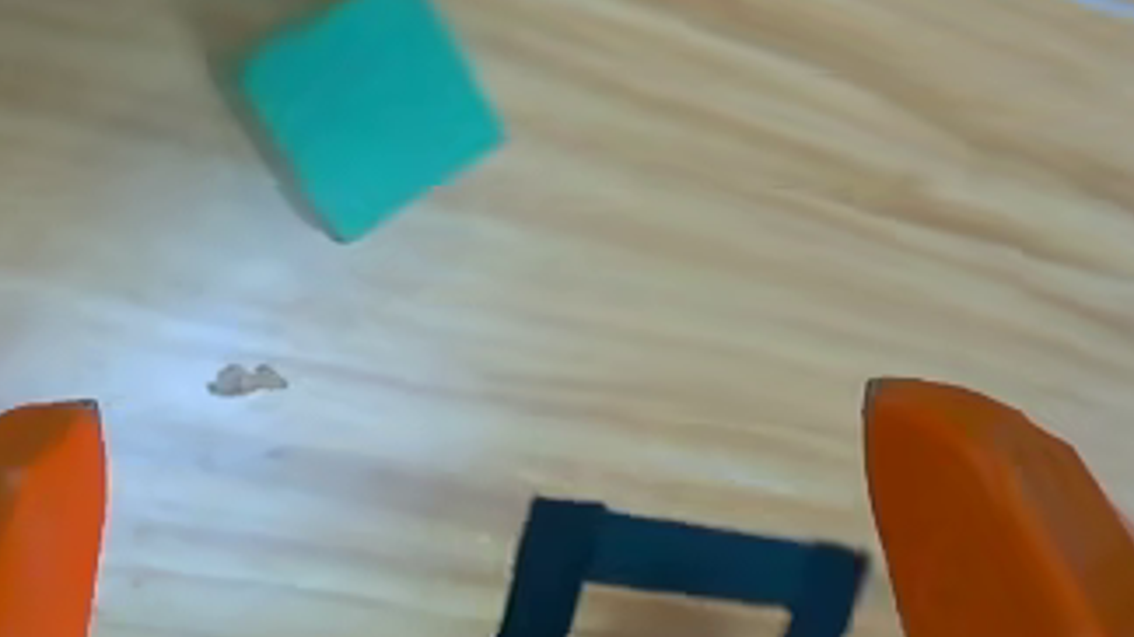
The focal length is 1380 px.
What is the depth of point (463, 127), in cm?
27.0
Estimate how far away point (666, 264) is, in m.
0.335
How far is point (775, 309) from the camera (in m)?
0.346
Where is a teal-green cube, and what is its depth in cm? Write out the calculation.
Position in the image: (362, 92)
Edges: (281, 159), (458, 46)
Apparent size = √((458 − 281)² + (159 − 46)²) = 210 px
Physical size ≈ 4.1 cm
Depth = focal length × physical size / apparent size = 1380 × 4.1 / 210 = 26.9 cm
